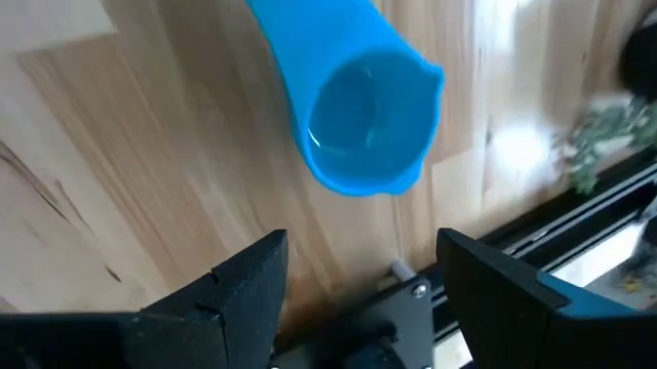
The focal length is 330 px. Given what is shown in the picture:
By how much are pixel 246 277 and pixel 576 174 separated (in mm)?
307

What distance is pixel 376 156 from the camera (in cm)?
15.9

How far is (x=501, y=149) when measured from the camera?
0.234 metres

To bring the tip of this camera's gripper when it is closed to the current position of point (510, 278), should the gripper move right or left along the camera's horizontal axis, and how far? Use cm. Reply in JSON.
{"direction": "right", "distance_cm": 2.7}

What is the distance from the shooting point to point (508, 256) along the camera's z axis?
0.085m

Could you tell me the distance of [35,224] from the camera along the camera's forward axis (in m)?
0.132

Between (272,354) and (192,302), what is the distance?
161 mm

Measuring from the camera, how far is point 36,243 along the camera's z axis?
0.443ft

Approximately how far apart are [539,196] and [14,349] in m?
0.325

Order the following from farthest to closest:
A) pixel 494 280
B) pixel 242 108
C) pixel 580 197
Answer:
pixel 580 197 > pixel 242 108 > pixel 494 280

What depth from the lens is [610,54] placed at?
23.9cm

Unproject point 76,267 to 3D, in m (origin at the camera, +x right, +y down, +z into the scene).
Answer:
(-0.115, 0.036, 0.146)

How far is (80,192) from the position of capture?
13.4 cm

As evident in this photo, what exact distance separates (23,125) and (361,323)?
0.639ft

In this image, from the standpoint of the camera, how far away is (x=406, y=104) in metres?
0.152

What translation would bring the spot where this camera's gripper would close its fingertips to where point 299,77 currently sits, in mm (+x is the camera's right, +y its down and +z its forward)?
(-23, -57, 8)

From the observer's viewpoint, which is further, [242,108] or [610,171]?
[610,171]

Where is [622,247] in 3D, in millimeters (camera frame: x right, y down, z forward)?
(321, 70, 369)

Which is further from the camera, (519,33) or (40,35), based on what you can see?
(519,33)

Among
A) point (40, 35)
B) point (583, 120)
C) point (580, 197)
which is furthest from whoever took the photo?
point (580, 197)

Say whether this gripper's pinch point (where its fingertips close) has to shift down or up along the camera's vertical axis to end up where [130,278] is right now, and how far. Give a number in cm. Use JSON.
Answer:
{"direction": "down", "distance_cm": 2.6}

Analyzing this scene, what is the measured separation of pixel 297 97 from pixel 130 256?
0.111 metres

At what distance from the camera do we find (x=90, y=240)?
5.66 inches

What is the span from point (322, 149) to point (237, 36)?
6.2cm

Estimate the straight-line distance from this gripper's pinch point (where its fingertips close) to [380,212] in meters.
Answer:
0.104

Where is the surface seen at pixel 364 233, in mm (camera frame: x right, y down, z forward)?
(19, 31, 214)
